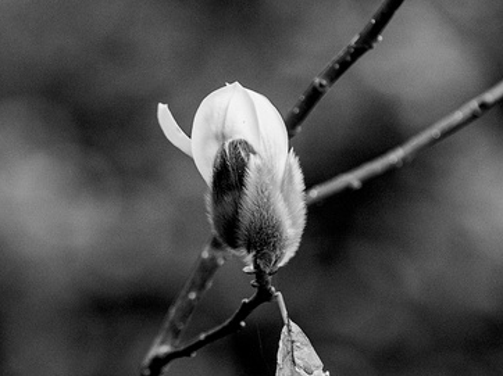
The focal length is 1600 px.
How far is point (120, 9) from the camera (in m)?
0.555
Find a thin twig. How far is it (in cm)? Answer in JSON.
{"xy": [213, 262], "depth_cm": 38.2}
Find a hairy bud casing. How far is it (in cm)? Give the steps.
Position in the image: (245, 174)
Endpoints: (213, 92), (282, 264)
Span in the image = sqrt((282 - 213)**2 + (264 - 92)**2) = 185 px
Real span ~ 3.8 cm
Depth = focal length * real span / span in the image = 1600 * 3.8 / 185 = 32.9 cm
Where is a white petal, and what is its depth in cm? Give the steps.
Position in the image: (223, 124)
Endpoints: (196, 164), (245, 88)
Span in the image = sqrt((245 - 196)**2 + (164 - 88)**2) = 90 px
Real span ~ 2.0 cm
Depth = focal length * real span / span in the image = 1600 * 2.0 / 90 = 35.6 cm
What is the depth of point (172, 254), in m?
0.545
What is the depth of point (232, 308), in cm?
54.8
